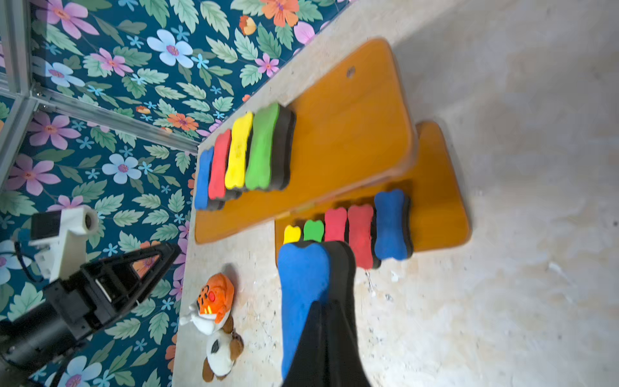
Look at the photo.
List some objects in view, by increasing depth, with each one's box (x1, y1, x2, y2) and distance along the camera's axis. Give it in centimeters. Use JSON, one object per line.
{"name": "orange wooden board", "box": [195, 39, 416, 243], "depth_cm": 14.8}
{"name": "green eraser", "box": [245, 103, 296, 191], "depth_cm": 17.5}
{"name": "yellow eraser", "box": [225, 112, 254, 190], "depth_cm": 20.7}
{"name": "red eraser", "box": [208, 129, 231, 200], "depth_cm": 22.8}
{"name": "orange wooden board", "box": [275, 122, 471, 260], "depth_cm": 23.2}
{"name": "red eraser", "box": [348, 204, 374, 270], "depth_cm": 26.6}
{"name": "red eraser", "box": [324, 207, 348, 242], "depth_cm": 29.0}
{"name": "green eraser", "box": [303, 220, 325, 243], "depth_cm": 31.1}
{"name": "yellow eraser", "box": [283, 225, 301, 244], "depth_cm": 33.7}
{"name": "orange tiger toy", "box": [197, 273, 234, 324], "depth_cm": 41.7}

